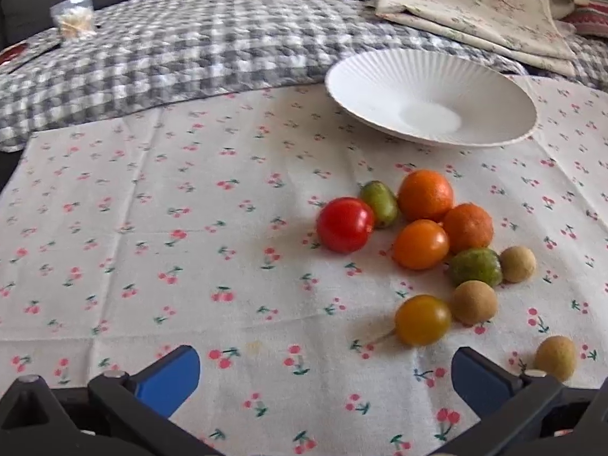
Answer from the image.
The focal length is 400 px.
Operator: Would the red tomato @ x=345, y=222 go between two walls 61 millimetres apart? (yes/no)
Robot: yes
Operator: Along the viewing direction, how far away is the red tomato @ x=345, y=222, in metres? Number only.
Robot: 0.256
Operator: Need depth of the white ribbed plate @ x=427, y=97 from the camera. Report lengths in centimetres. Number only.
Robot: 41.0
